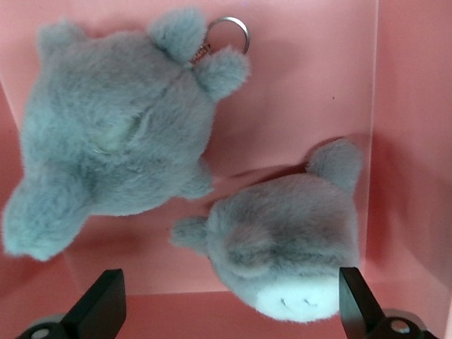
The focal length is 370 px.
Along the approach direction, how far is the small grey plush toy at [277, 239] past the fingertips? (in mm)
The fingertips would come level with the small grey plush toy at [277, 239] after a forward move of 10 mm.
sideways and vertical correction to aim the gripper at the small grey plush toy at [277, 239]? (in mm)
The gripper is lined up with the small grey plush toy at [277, 239] once it moves 21 mm to the right and 12 mm up.
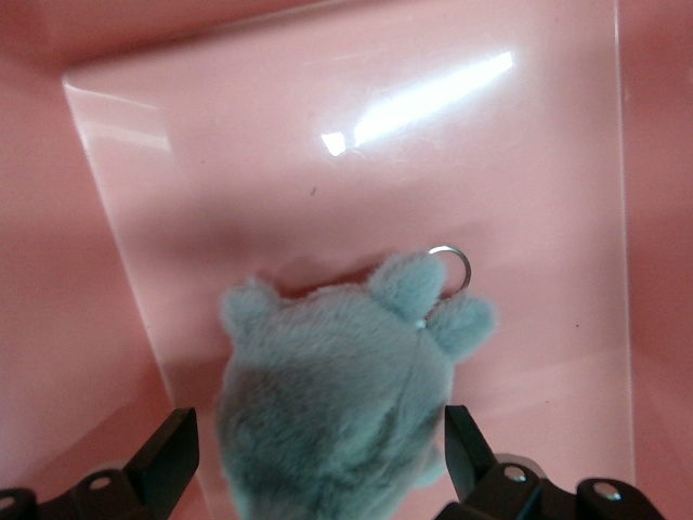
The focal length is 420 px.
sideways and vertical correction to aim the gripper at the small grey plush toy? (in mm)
The gripper is lined up with the small grey plush toy once it moves 7 mm to the right and 28 mm up.
